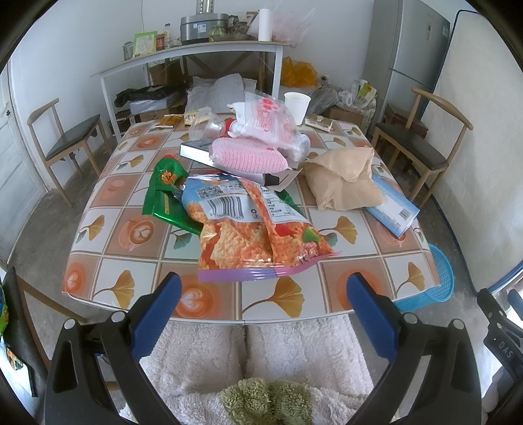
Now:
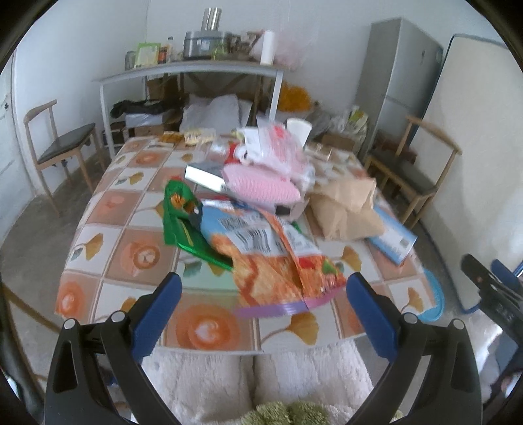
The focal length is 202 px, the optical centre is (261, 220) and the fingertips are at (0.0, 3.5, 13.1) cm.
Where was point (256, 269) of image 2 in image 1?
[219, 233]
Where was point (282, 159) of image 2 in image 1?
[268, 129]
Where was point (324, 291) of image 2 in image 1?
[301, 259]
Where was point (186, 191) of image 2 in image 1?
[177, 168]
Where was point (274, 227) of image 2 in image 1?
[251, 194]
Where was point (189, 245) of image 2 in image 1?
[166, 214]
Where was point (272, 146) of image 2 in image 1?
[258, 117]
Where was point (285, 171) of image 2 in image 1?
[272, 141]
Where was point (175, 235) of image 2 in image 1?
[153, 206]
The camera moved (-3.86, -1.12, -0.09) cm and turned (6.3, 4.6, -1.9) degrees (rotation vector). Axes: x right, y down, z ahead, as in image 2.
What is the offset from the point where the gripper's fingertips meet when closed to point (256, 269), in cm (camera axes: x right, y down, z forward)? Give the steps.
Match in image 1: (219, 233)
Lens distortion: small
With the camera's turn undone = (219, 233) rotated by (-6.3, -4.6, 1.9) degrees = (200, 254)
Disparity in x = 200 - 256 = -56 px
Pixels from centre = 200 - 261 = -61 px
Depth = (focal length * move right - pixels from centre * move ahead) / disparity = (202 * (-3.86) - (-61) * (-0.09)) / (-56) = (-779.72 - 5.49) / (-56) = -785.21 / (-56) = 14.0 cm
Right of the camera = (x - centre x) * depth / focal length = (256 - 261) * 14.0 / 202 = -0.3 cm
Down from the camera = (y - centre y) * depth / focal length = (269 - 220) * 14.0 / 202 = 3.4 cm
From the fingertips = (right, down, depth) - fingertips = (-0.3, 3.4, 14.0) - (0.0, 3.5, 13.1) = (-0.3, -0.1, 0.9) cm
Is that point where the fingertips would close? maybe
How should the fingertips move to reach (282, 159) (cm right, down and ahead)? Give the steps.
Match in image 1: (268, 129)
Lens distortion: small
With the camera's turn undone = (268, 129) rotated by (-6.3, -4.6, 1.9) degrees = (254, 155)
Disparity in x = 254 - 282 = -28 px
Pixels from centre = 254 - 261 = -7 px
Depth = (focal length * move right - pixels from centre * move ahead) / disparity = (202 * (-3.86) - (-7) * (-0.09)) / (-28) = (-779.72 - 0.63) / (-28) = -780.35 / (-28) = 27.9 cm
Right of the camera ~ 3.0 cm
Down from the camera ~ -8.8 cm
From the fingertips = (right, down, depth) - fingertips = (3.0, -8.8, 27.9) - (0.0, 3.5, 13.1) = (3.0, -12.3, 14.8) cm
Is that point where the fingertips would close? no
